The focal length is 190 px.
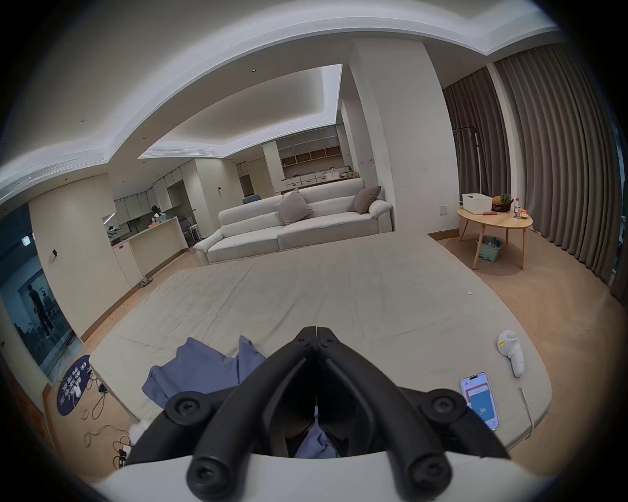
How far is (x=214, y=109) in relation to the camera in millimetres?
2432

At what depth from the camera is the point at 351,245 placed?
1.073 metres

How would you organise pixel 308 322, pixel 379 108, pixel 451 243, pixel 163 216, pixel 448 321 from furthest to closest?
pixel 163 216
pixel 451 243
pixel 379 108
pixel 308 322
pixel 448 321

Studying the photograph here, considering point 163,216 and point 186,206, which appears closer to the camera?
point 163,216

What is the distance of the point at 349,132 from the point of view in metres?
3.346

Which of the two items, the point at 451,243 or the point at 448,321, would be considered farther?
the point at 451,243

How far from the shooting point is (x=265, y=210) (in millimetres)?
2676

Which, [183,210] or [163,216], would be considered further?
[183,210]

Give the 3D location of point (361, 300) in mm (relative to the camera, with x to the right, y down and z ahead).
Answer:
(165, 169, 611)

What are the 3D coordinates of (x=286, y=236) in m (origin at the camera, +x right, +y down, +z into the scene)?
(-0.317, -0.175, 2.136)

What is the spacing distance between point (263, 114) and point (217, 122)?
1086mm

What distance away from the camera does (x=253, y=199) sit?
151.56 inches

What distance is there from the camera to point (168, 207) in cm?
478.4

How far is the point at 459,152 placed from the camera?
8.271ft

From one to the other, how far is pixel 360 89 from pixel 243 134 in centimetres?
411.3

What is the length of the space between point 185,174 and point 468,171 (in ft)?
22.672

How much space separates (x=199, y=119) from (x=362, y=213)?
136.83 inches

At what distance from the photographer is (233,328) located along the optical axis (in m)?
0.600

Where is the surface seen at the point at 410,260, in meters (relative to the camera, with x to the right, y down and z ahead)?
(0.429, 0.042, 0.759)

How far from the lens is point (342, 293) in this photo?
2.193 feet

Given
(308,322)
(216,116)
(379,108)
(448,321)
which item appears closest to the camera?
(448,321)

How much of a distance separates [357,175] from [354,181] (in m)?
1.476

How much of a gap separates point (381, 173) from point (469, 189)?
7.239 ft
